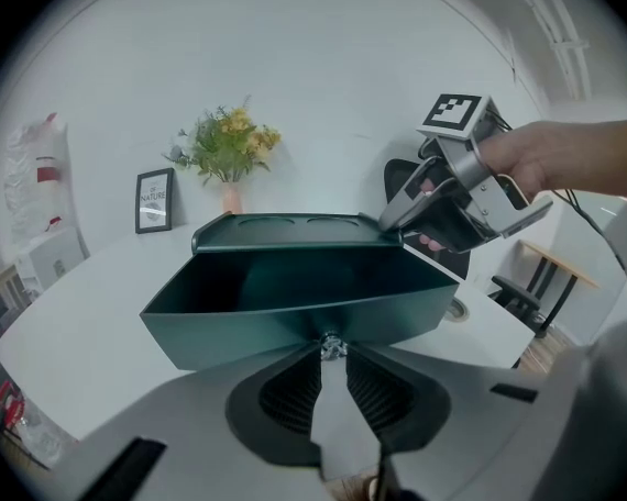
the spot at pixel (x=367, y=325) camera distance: 4.6 inches
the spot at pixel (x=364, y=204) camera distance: 24.0 inches
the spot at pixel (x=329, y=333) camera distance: 4.4 inches
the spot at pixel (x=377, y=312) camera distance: 4.4 inches
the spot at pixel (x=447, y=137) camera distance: 4.4 inches
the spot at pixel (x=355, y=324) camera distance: 4.4 inches
